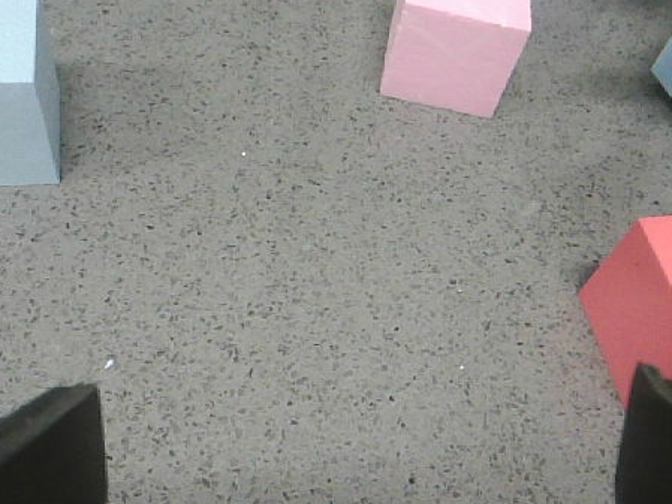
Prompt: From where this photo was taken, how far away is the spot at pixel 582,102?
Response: It's 414 mm away.

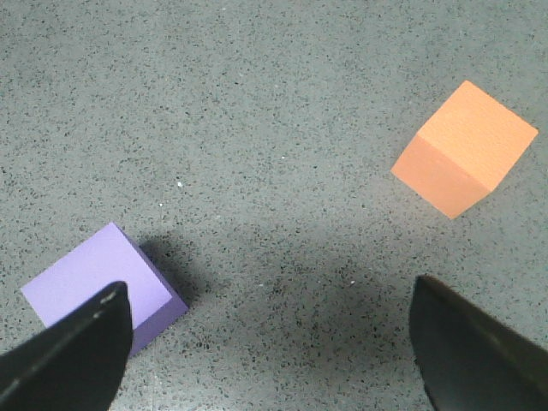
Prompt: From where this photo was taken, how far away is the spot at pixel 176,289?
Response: It's 298 mm away.

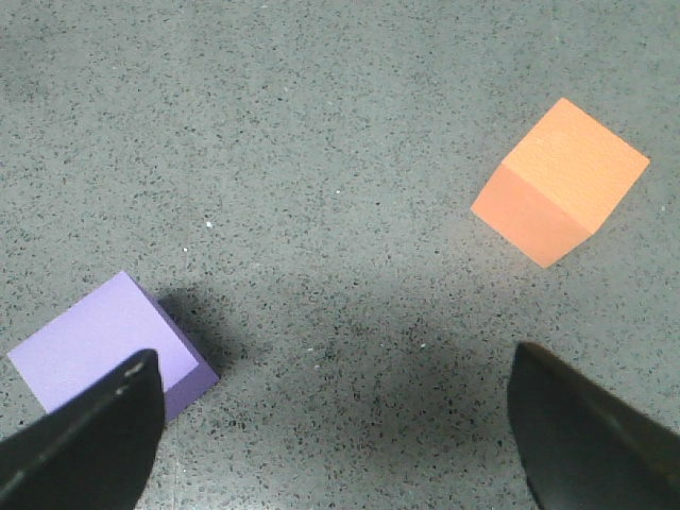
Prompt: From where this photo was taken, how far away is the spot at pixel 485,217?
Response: It's 333 mm away.

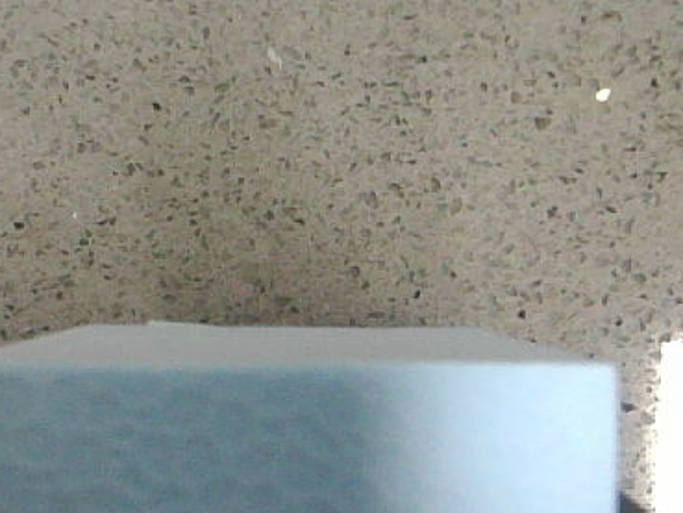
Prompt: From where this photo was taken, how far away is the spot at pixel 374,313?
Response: It's 212 mm away.

